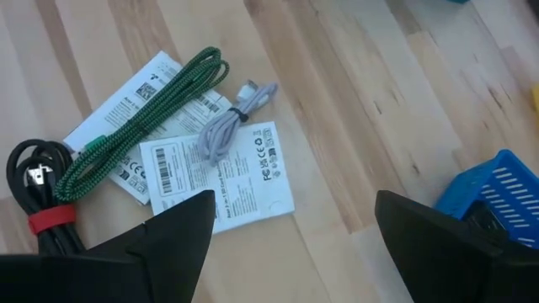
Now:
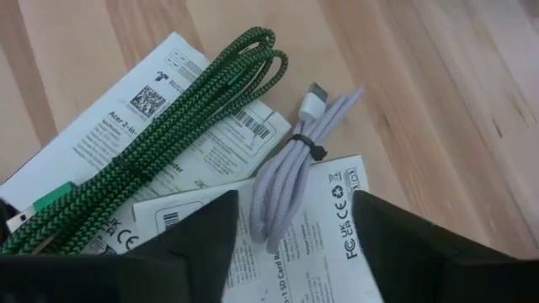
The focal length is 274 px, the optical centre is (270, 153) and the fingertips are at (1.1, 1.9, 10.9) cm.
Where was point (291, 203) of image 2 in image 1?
[225, 143]
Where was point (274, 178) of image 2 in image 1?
[216, 129]
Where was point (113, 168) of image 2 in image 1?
[128, 125]
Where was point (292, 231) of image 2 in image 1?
[229, 162]
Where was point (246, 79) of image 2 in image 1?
[204, 77]
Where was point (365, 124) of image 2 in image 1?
[285, 106]
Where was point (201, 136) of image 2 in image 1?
[178, 111]
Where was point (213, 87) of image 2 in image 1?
[183, 82]
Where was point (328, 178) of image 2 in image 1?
[252, 133]
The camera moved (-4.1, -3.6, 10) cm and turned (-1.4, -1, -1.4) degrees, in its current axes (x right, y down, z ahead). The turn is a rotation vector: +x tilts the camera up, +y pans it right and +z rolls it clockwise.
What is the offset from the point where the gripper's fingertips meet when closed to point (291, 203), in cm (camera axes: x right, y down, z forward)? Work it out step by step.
In image 1: (225, 143)
Lens distortion: small
With the camera's turn undone = (225, 143) rotated by (1.4, 1, 1.4) degrees = (230, 135)
Disparity in y = 135 − 203 = -68 px
Pixels from centre = 135 − 153 = -18 px
Depth = (focal length × move down − pixels from centre × move ahead) / disparity = (274 × (-3.6) − (-18) × 10) / (-68) = (-986.4 − (-180)) / (-68) = -806.4 / (-68) = 11.9 cm
Right of the camera = (x − centre x) × depth / focal length = (291 − 270) × 11.9 / 274 = 0.9 cm
Down from the camera = (y − centre y) × depth / focal length = (203 − 153) × 11.9 / 274 = 2.2 cm
Offset = (right, down, depth) − fingertips = (0.9, 2.2, 11.9) − (1.1, 1.9, 10.9) = (-0.2, 0.3, 1.0) cm
Between the fingers? maybe
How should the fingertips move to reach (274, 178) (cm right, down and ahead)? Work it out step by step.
In image 1: (216, 129)
Lens distortion: small
With the camera's turn undone = (216, 129) rotated by (1.4, 1, 1.4) degrees = (222, 121)
Disparity in y = 121 − 178 = -57 px
Pixels from centre = 121 − 153 = -32 px
Depth = (focal length × move down − pixels from centre × move ahead) / disparity = (274 × (-3.6) − (-32) × 10) / (-57) = (-986.4 − (-320)) / (-57) = -666.4 / (-57) = 11.7 cm
Right of the camera = (x − centre x) × depth / focal length = (274 − 270) × 11.7 / 274 = 0.2 cm
Down from the camera = (y − centre y) × depth / focal length = (178 − 153) × 11.7 / 274 = 1.1 cm
Offset = (right, down, depth) − fingertips = (0.2, 1.1, 11.7) − (1.1, 1.9, 10.9) = (-0.9, -0.8, 0.8) cm
Between the fingers? maybe
